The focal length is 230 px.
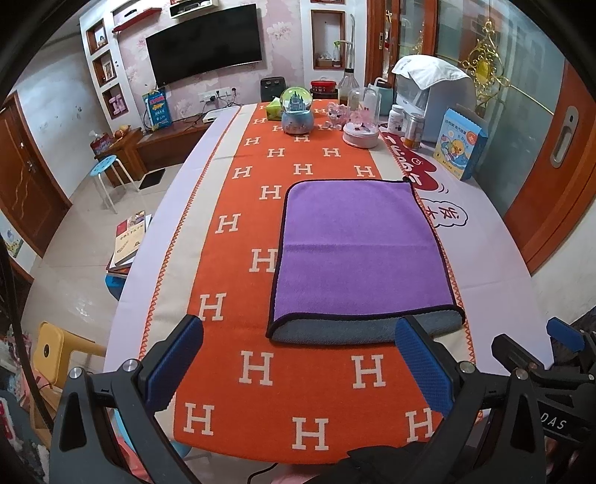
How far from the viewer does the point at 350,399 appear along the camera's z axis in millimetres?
245

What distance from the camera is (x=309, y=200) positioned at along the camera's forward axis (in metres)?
0.454

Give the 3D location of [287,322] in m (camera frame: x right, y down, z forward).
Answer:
(-0.013, 0.092, 0.290)

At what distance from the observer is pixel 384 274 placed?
1.134 feet

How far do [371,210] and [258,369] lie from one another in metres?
0.345

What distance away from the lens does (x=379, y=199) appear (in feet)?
1.463

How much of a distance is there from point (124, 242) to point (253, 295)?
0.658 m

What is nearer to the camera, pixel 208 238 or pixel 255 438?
pixel 255 438

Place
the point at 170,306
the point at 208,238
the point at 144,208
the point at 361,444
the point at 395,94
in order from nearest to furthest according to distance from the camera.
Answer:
the point at 361,444 < the point at 170,306 < the point at 208,238 < the point at 395,94 < the point at 144,208

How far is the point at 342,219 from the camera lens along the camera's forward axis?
1.369 feet

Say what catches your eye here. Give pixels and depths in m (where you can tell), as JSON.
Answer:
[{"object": "blue stool", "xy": [103, 167]}, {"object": "pink domed box", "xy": [360, 127], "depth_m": 0.572}, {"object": "purple towel", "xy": [357, 250], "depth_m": 0.377}, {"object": "white appliance", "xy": [432, 93], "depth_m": 0.466}, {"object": "snow globe", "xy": [297, 111], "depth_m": 0.593}, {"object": "blue carton", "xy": [460, 143], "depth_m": 0.449}]

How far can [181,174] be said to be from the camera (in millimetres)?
565

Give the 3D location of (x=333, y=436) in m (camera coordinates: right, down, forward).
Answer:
(0.046, 0.230, 0.216)

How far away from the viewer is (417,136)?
553 mm

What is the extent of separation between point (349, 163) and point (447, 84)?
420mm

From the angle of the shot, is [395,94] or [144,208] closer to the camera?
[395,94]

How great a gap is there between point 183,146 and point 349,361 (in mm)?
2260

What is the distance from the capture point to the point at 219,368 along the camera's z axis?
0.275m
